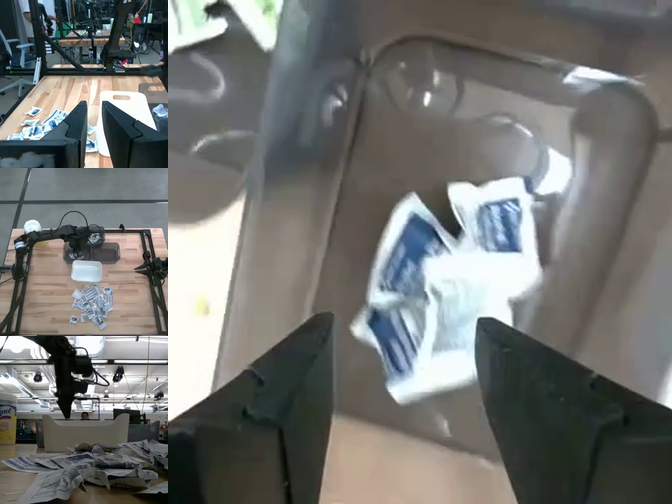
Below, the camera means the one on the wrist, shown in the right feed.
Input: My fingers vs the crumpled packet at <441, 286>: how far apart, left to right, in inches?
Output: 0.8 in right
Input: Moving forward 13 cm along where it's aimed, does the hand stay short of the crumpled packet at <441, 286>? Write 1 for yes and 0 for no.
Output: 0
